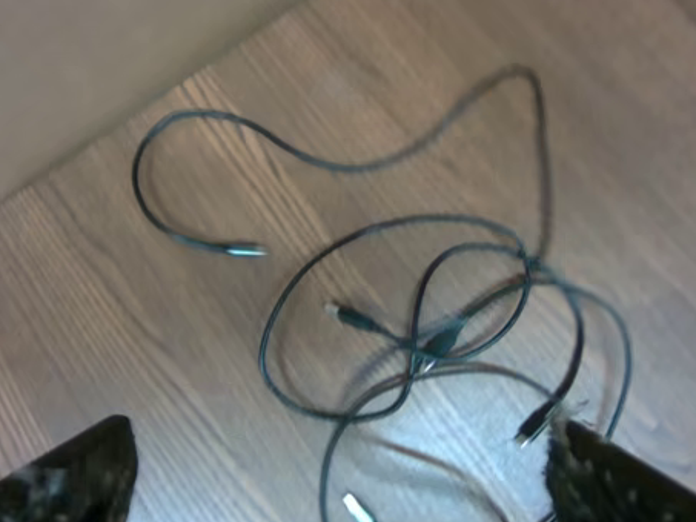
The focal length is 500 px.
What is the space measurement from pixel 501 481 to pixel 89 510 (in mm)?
369

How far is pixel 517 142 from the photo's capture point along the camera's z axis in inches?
17.07

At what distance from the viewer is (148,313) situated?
414mm

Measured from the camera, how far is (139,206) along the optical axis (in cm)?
43.1

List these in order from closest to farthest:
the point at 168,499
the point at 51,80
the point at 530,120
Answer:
the point at 51,80, the point at 168,499, the point at 530,120

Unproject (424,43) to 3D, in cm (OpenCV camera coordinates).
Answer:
(6.9, -19.6, 45.2)

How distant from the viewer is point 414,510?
15.11 inches

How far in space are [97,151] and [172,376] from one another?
8.30 inches

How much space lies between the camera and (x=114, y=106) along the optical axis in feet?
1.398

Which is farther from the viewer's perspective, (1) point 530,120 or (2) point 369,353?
(1) point 530,120

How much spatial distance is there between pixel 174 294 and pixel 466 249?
0.810ft

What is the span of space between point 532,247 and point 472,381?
0.122m

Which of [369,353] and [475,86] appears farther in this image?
[475,86]

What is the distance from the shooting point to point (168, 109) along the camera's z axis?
447mm

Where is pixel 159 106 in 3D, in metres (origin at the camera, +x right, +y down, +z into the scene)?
(-0.170, -0.139, 0.449)

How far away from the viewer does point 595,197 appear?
0.424 meters

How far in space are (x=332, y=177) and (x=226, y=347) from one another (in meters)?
0.169

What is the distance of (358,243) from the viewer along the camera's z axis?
421mm

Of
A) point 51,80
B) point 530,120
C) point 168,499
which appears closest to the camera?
point 51,80

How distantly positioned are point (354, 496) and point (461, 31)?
41.0 cm

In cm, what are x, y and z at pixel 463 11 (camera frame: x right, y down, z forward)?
(10.5, -22.8, 45.7)

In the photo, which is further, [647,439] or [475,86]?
[475,86]

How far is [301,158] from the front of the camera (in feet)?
1.426
